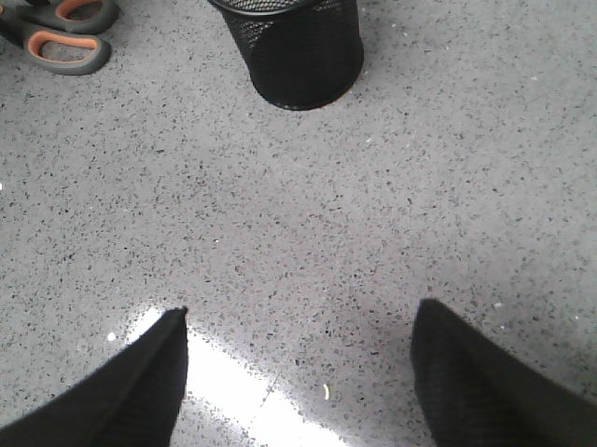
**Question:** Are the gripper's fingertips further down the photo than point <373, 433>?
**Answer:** No.

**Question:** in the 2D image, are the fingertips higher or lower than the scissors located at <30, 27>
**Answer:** Lower.

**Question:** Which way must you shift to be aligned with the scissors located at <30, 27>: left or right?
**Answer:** Left.

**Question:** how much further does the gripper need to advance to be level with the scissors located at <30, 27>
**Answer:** Approximately 31.2 cm.

